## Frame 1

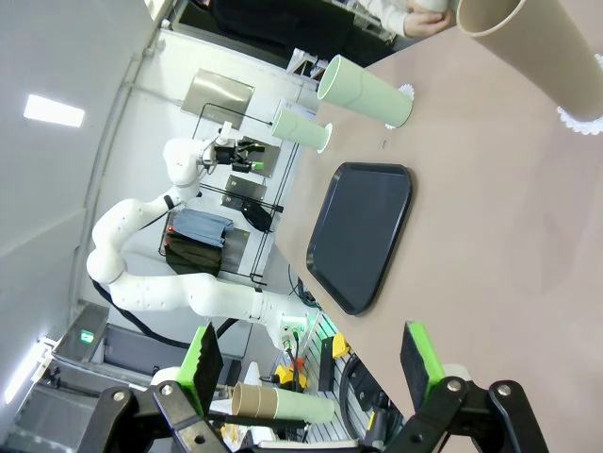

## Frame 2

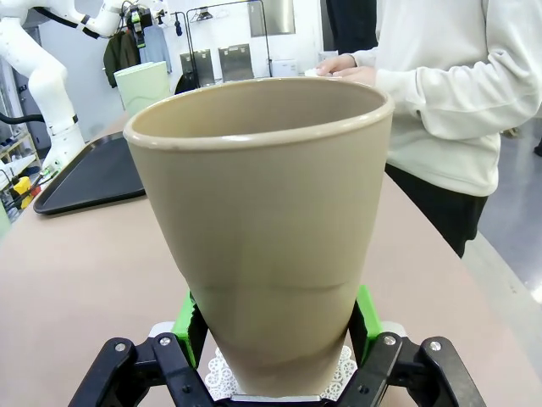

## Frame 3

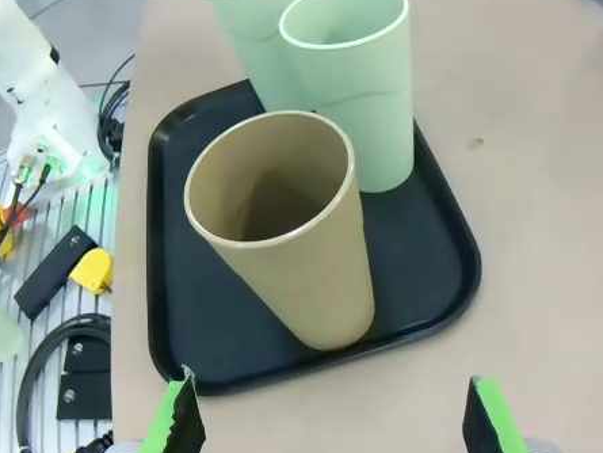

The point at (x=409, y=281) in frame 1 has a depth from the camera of 0.46 meters.
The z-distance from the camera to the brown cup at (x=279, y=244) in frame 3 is 0.21 meters.
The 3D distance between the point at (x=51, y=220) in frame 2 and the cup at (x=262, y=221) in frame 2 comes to 0.45 meters.
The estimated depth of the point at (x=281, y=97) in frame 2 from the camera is 0.12 meters.
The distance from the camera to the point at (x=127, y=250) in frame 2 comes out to 0.30 meters.
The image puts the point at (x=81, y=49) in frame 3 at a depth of 2.71 meters.
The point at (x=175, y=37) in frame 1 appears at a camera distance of 3.70 meters.
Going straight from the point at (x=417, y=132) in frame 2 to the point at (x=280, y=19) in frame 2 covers 3.98 meters.
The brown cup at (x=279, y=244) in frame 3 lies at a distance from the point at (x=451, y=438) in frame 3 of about 0.18 meters.
